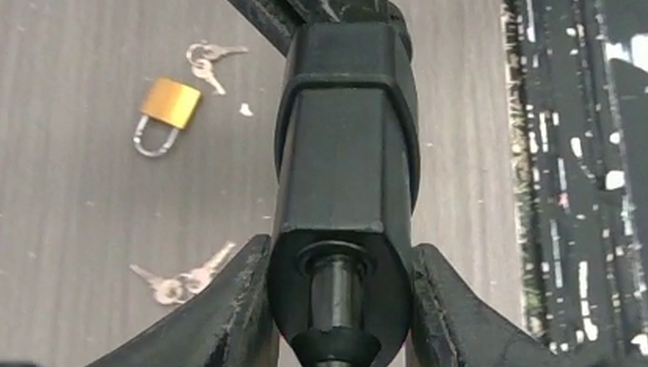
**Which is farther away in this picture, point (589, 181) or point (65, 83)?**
Point (65, 83).

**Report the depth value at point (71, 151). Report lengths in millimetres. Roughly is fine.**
Around 511 mm.

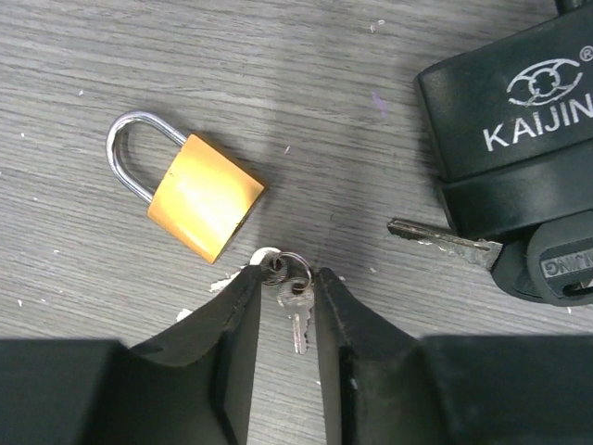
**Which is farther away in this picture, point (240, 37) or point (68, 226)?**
Point (68, 226).

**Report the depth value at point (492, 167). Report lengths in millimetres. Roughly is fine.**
Around 106 mm.

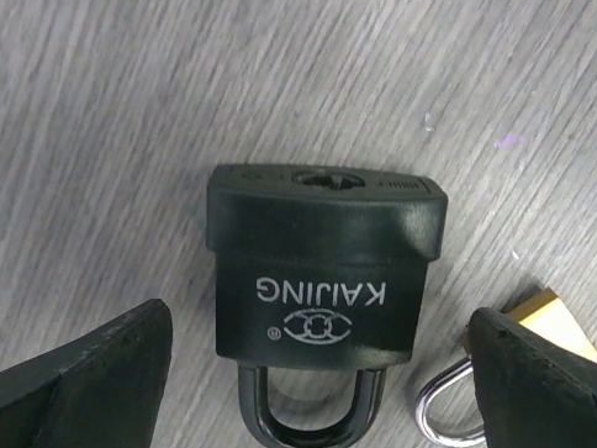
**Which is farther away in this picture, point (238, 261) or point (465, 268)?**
Point (465, 268).

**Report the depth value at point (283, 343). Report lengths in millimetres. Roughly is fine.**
Around 131 mm.

